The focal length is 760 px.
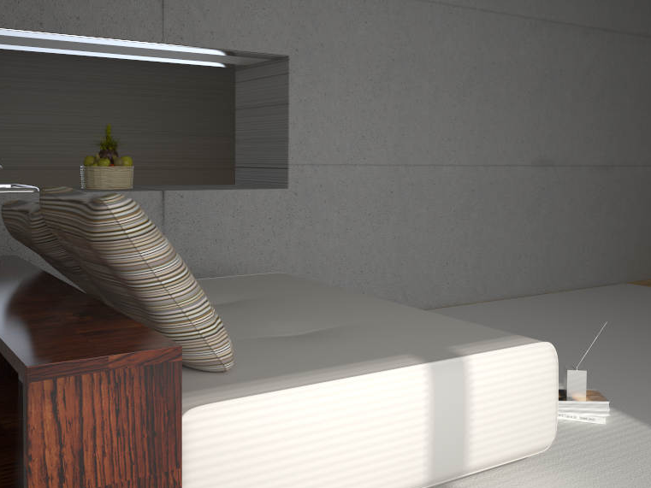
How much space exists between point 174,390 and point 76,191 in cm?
100

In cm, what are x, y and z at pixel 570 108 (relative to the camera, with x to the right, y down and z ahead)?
(230, -128, 699)

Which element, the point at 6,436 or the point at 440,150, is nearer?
the point at 6,436

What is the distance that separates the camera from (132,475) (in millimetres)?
2049

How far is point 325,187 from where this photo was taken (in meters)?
5.60

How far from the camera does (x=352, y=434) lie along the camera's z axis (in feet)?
8.09

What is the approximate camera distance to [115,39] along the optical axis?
184 inches

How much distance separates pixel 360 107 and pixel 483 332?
2.96 metres

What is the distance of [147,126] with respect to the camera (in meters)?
9.01

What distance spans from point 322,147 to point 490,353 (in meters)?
3.03

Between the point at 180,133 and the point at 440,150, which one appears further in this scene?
the point at 180,133

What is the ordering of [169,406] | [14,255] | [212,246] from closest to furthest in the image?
[169,406]
[14,255]
[212,246]

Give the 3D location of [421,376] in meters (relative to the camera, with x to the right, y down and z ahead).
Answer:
(0.33, 0.45, 2.62)

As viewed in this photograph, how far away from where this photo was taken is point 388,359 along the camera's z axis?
2.71m

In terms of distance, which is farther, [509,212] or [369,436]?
[509,212]

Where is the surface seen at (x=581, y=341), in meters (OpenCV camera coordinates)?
(1.74, 0.66, 5.18)

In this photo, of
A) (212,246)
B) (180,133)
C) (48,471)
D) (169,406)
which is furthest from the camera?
(180,133)

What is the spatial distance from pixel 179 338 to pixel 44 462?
623 millimetres

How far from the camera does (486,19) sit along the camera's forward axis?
6312mm

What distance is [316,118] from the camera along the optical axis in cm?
550

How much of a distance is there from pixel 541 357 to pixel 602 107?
5.01 m

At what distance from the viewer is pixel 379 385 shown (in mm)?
2524

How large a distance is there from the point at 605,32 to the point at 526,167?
169 cm
